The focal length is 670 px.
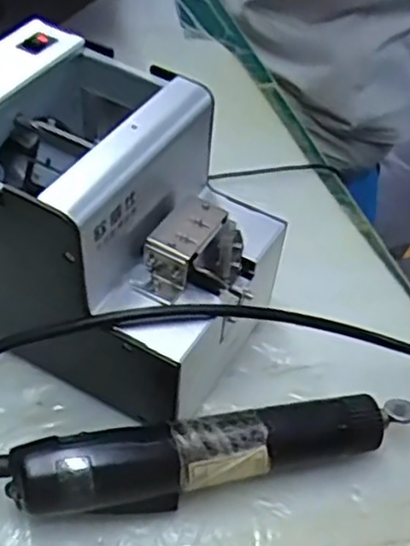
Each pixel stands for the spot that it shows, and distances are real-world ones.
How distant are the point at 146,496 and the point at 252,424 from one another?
6.7 cm

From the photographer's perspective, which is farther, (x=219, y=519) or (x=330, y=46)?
(x=330, y=46)

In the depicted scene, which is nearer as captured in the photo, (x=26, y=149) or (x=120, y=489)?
(x=120, y=489)

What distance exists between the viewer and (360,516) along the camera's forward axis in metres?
0.356

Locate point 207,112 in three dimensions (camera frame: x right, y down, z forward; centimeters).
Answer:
(0.1, -8.5, 37.4)

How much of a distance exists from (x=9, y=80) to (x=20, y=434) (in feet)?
0.632

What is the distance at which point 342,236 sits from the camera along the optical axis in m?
0.523

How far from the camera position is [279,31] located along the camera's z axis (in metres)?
0.905

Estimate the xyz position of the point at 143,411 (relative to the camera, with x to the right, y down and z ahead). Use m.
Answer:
(-0.036, 0.081, 0.383)

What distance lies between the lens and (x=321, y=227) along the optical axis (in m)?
0.522

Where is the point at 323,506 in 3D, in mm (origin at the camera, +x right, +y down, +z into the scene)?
(65, 129, 358)

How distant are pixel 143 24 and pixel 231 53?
0.099 m

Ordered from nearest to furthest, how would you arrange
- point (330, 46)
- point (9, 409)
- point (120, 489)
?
point (120, 489)
point (9, 409)
point (330, 46)

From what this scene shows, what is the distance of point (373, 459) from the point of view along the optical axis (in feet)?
1.239

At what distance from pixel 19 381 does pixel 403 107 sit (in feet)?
2.324

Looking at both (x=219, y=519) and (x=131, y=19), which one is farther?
(x=131, y=19)

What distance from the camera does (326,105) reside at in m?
0.915

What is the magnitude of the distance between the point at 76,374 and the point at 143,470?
0.258 ft

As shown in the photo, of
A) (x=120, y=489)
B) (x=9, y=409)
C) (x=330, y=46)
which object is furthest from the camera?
(x=330, y=46)

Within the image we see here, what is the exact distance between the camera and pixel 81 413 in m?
0.391

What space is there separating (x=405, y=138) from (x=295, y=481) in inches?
27.89

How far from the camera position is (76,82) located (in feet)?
1.348

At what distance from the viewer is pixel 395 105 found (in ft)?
3.031
